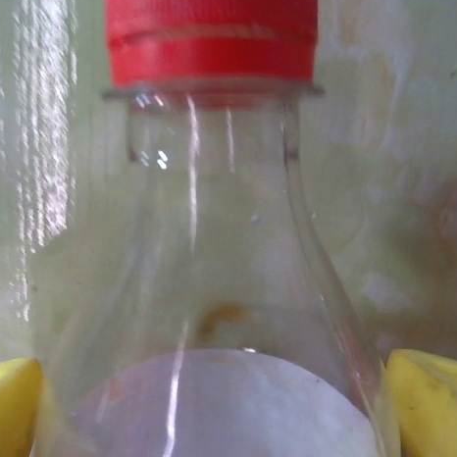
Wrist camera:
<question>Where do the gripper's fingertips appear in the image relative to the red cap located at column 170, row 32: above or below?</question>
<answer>below</answer>
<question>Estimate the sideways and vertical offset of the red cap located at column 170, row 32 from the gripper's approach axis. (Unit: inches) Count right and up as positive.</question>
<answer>-0.3, 2.9</answer>
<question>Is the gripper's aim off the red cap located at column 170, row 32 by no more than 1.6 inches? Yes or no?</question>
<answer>no</answer>
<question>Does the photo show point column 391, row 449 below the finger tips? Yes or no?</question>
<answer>yes</answer>
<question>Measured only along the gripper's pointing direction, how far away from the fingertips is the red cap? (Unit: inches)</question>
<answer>0.2</answer>
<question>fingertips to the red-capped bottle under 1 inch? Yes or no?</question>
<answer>no</answer>
